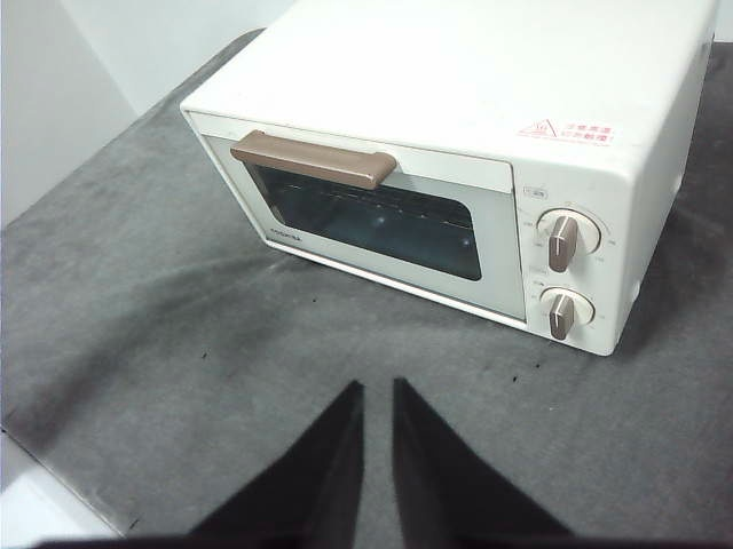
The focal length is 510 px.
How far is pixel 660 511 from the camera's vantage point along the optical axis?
1.093 ft

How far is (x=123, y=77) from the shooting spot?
143.0 cm

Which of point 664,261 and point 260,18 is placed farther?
point 260,18

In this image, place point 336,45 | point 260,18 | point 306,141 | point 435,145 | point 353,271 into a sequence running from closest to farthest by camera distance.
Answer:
point 435,145, point 306,141, point 336,45, point 353,271, point 260,18

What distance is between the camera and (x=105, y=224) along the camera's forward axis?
719mm

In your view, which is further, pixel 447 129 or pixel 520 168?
pixel 447 129

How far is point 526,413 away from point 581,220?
6.82 inches

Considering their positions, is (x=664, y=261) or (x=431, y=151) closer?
(x=431, y=151)

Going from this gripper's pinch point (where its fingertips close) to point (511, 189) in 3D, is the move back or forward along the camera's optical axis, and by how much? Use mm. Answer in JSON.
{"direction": "forward", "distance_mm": 180}

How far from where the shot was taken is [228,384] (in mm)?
490

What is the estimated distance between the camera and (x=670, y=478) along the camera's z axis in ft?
1.127

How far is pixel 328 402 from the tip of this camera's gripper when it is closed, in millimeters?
340

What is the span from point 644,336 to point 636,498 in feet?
0.414

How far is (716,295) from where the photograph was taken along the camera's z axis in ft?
1.363

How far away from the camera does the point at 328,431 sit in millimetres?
94

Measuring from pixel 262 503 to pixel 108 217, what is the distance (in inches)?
29.80

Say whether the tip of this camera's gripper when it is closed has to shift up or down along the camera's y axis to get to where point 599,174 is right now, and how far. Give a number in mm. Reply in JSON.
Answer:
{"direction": "up", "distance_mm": 80}

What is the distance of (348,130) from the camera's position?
0.344 meters

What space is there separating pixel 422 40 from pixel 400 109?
86 millimetres

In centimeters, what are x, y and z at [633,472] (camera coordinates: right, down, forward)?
(17.5, 13.6, 35.1)

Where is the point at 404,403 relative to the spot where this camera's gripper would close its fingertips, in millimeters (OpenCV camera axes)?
(5, -2, -13)

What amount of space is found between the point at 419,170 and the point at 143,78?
1.309 m

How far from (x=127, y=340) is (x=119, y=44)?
107.4cm

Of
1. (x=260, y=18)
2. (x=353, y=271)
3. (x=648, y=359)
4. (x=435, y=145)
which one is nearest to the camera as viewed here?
(x=435, y=145)

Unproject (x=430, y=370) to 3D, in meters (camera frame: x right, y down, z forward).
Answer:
(0.047, 0.084, 0.443)

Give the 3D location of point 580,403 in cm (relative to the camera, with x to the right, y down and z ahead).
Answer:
(15.4, 9.8, 39.0)

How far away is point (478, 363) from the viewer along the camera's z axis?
43.4 cm
